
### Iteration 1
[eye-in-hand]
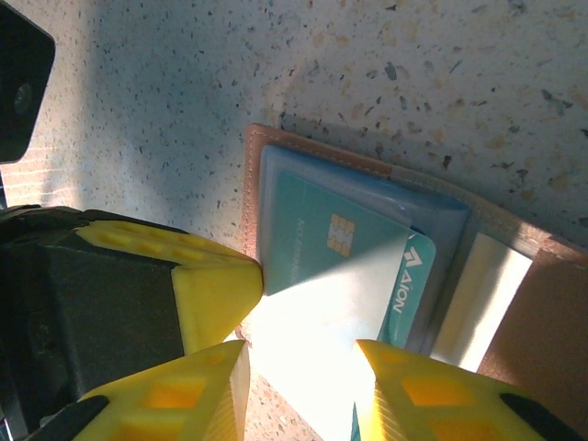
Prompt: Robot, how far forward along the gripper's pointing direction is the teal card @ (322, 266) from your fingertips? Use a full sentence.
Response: Depth-wise, along the approach, the teal card @ (322, 266) lies in front of the fingers by 3 centimeters.

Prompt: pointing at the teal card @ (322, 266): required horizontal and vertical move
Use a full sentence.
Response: Along its own axes, the gripper should go toward the teal card @ (322, 266) by 1 centimeter right and 1 centimeter up.


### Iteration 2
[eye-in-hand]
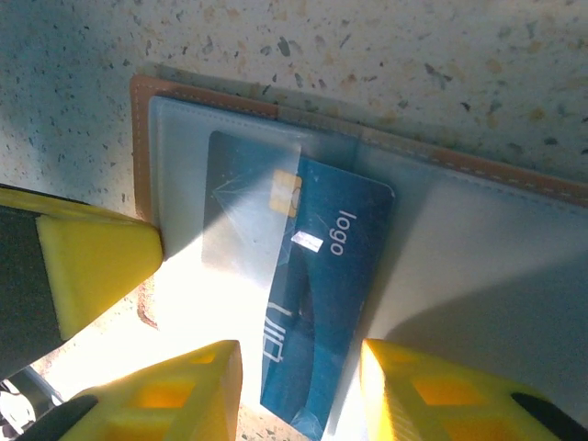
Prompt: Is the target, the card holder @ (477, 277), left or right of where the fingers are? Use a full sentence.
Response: The side of the gripper that the card holder @ (477, 277) is on is the right.

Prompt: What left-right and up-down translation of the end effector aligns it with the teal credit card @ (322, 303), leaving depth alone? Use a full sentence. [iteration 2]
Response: Getting the TCP in line with the teal credit card @ (322, 303) takes 1 centimeter right and 1 centimeter up.

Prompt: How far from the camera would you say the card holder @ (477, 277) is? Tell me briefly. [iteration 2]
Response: The depth of the card holder @ (477, 277) is 9 centimeters.

